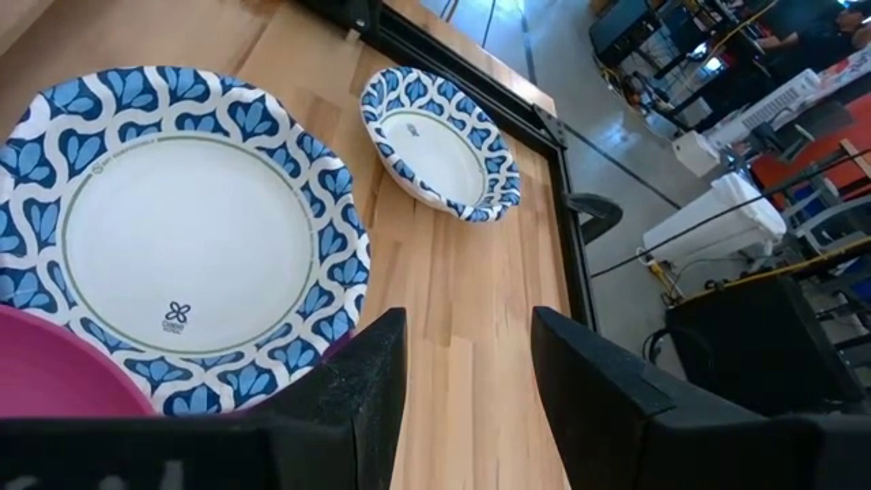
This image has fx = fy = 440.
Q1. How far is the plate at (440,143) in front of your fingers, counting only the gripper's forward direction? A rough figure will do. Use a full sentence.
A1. Along the gripper's pointing direction, the plate at (440,143) lies ahead of the fingertips by 39 cm.

